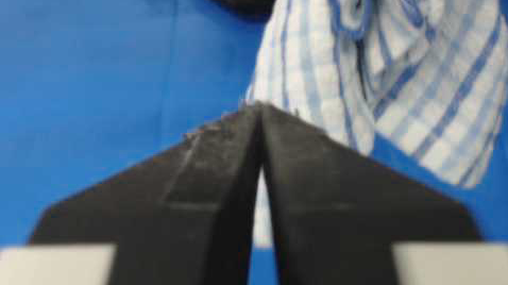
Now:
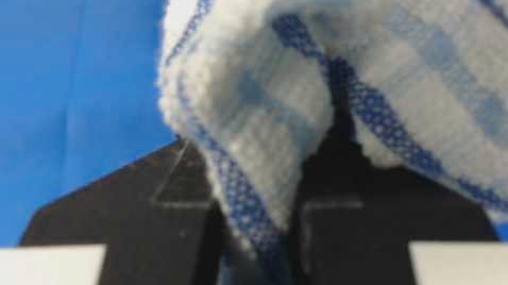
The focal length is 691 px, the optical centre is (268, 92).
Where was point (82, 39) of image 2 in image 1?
[172, 63]
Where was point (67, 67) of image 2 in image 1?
[161, 80]
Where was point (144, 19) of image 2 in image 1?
[219, 51]
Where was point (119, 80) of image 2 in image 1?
[201, 90]
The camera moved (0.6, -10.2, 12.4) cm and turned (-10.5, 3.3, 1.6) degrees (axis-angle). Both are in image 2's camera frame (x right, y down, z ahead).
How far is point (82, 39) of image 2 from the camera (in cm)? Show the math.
In image 1: (172, 63)
Lens distortion: small
Without the rotation = (172, 63) rotated by (10.5, -3.3, -1.6) degrees = (125, -64)
Disparity in y = -64 - 39 = -103 px
Pixels from centre = -64 - 92 = -156 px
Depth = (focal length × move down - pixels from centre × move ahead) / disparity = (691 × (-10.2) - (-156) × 12.4) / (-103) = (-7048.2 - (-1934.4)) / (-103) = -5113.8 / (-103) = 49.6 cm
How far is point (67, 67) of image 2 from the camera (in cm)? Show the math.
In image 1: (161, 80)
Lens distortion: small
Without the rotation = (161, 80) rotated by (10.5, -3.3, -1.6) degrees = (115, -46)
Disparity in y = -46 - 67 = -113 px
Pixels from centre = -46 - 92 = -138 px
Depth = (focal length × move down - pixels from centre × move ahead) / disparity = (691 × (-10.2) - (-138) × 12.4) / (-113) = (-7048.2 - (-1711.2)) / (-113) = -5337 / (-113) = 47.2 cm
